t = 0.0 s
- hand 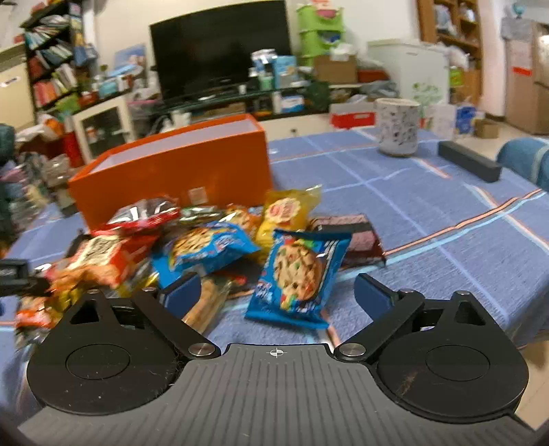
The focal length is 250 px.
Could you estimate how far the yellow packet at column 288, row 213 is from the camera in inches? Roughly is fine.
10 inches from the camera.

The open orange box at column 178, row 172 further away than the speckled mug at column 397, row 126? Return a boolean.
False

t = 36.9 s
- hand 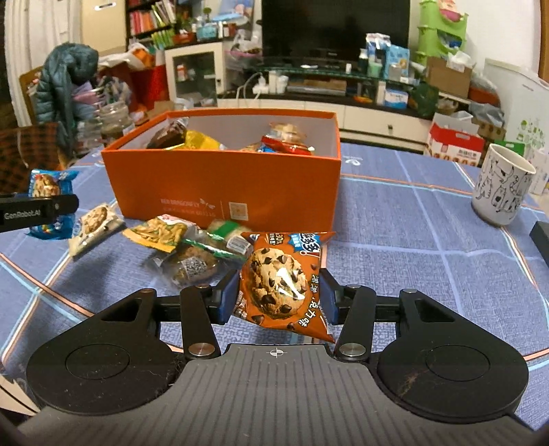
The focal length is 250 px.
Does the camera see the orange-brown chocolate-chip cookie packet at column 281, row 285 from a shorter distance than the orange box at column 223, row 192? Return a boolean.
True

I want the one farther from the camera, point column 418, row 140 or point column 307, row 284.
Looks like point column 418, row 140.

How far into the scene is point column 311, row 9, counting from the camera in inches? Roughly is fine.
It's about 51 inches away.

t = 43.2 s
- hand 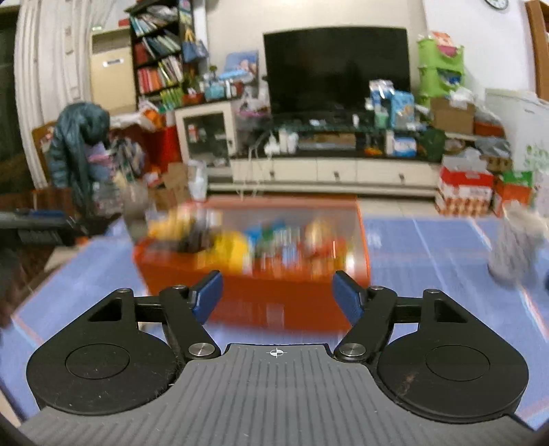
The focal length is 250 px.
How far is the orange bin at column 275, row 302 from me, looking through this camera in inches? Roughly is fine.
Depth: 10 inches.

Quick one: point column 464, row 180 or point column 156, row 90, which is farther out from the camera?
Point column 156, row 90, it's more distant.

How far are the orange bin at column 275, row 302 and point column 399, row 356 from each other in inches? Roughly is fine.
roughly 9 inches

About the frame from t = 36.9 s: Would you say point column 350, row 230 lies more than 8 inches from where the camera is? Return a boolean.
True

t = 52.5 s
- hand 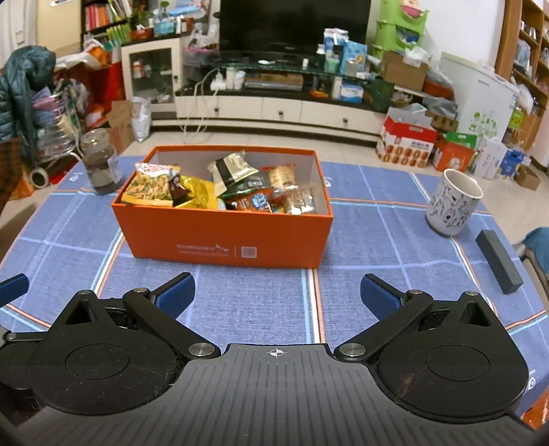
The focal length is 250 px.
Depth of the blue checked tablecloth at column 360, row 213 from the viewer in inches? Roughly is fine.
19 inches or so.

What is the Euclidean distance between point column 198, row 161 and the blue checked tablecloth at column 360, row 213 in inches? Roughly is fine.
About 12 inches.

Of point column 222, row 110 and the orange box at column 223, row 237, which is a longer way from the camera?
Point column 222, row 110, by depth.

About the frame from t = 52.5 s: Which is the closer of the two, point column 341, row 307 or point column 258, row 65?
It's point column 341, row 307.

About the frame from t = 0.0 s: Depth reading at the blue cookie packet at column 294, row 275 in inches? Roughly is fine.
7 inches or so.

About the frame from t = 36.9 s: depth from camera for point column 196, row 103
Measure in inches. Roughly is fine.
Somewhere near 67 inches.

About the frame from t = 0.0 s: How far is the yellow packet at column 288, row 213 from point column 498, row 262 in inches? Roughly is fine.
Roughly 9 inches in a straight line.

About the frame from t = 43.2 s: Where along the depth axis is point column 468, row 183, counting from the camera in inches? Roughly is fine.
46 inches from the camera.

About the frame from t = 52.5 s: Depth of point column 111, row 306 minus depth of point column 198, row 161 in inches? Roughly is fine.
Depth difference is -14 inches.

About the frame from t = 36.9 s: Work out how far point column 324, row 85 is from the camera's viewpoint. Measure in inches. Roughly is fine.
That's 57 inches.

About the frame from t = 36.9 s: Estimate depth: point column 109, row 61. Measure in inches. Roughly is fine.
I'd estimate 45 inches.

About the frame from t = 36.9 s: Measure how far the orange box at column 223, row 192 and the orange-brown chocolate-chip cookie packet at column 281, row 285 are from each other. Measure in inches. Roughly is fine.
6 inches

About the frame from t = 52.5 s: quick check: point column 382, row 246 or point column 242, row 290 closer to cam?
I'd say point column 242, row 290.

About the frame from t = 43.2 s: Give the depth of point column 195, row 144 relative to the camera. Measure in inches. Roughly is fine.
Approximately 73 inches.

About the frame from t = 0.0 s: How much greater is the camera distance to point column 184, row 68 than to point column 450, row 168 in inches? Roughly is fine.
Approximately 45 inches.

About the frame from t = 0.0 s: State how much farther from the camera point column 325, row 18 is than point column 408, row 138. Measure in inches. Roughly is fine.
by 42 inches

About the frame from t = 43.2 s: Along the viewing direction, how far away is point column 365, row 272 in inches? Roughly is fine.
Close to 9 inches.

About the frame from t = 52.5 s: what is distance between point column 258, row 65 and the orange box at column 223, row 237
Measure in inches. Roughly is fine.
It's about 58 inches.

